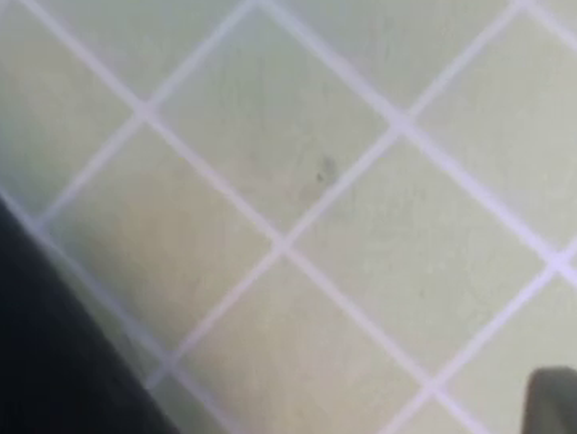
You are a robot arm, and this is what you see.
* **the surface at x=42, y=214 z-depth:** 26.8 cm
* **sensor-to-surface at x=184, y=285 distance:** 26.0 cm
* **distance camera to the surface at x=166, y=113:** 26.8 cm
